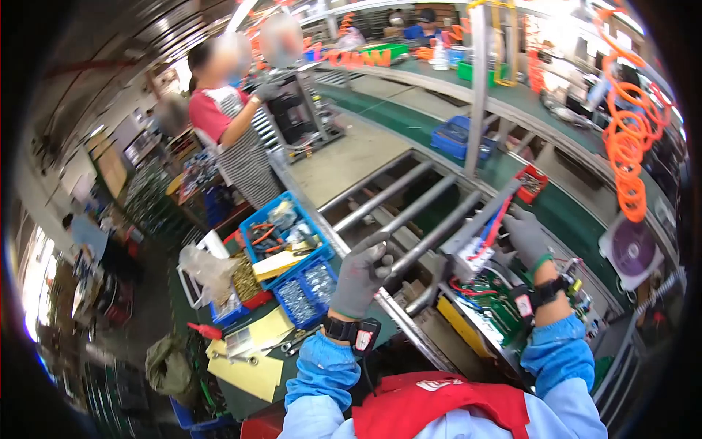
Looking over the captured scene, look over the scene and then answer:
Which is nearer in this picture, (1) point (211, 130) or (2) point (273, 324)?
(2) point (273, 324)

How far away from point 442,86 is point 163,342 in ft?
6.177

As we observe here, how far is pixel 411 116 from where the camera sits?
136.9 cm

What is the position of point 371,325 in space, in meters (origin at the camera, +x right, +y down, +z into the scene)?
(0.030, 0.182, 0.338)

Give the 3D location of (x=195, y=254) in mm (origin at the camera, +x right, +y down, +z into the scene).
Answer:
(-502, 126, 580)

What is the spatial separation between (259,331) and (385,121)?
4.477ft

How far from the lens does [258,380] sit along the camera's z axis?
1.748 feet

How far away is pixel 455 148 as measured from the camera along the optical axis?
101.8cm

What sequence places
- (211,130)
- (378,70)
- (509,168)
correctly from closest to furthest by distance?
1. (211,130)
2. (378,70)
3. (509,168)

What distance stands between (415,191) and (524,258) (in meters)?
1.717

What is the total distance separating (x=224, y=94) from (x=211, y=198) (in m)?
1.148

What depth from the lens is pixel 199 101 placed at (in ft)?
2.493

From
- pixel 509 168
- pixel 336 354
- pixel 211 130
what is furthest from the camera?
pixel 509 168

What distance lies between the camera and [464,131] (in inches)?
38.66

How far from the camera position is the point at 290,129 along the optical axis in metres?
1.215

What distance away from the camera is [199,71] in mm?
795

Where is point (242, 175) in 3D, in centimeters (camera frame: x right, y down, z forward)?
(-63.7, -22.5, 117.1)

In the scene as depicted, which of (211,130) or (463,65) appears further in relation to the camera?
(211,130)

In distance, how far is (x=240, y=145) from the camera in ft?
3.529

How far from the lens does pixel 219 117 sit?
0.810m

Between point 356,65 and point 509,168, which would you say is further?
point 509,168

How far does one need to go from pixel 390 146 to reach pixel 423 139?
20.4 centimetres

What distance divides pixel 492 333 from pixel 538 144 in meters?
2.000
